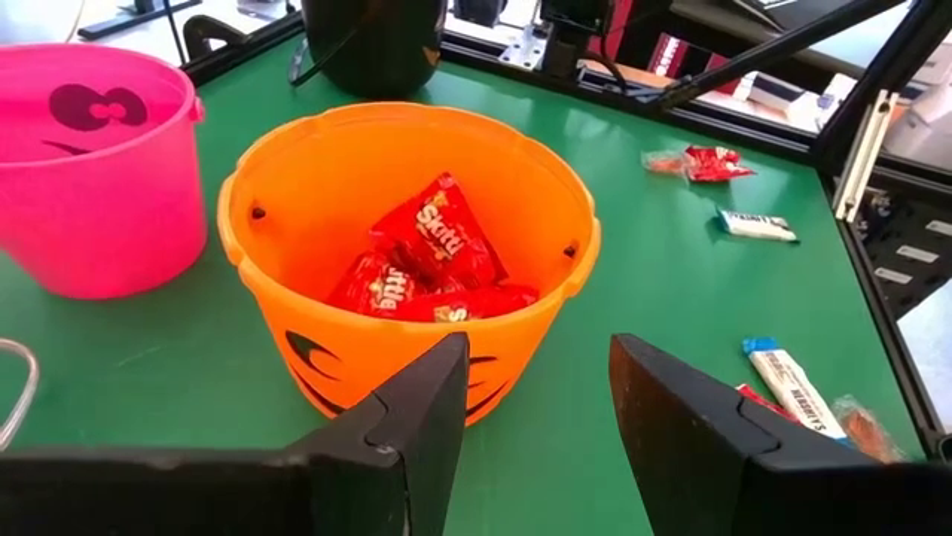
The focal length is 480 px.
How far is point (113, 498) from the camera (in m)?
0.037
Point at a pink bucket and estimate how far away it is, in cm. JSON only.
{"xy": [104, 225], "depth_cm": 27.4}
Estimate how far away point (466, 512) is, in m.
0.261
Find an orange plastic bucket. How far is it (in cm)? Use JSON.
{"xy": [338, 164], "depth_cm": 28.0}
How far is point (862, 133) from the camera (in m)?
0.548
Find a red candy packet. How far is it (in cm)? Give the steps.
Location: (432, 237)
Edges: (399, 265), (476, 223)
Apparent size = sqrt((476 - 399)^2 + (265 - 223)^2) = 88 px
Physical size ≈ 5.9 cm
Depth = focal length * physical size / apparent size = 480 * 5.9 / 88 = 32.2 cm
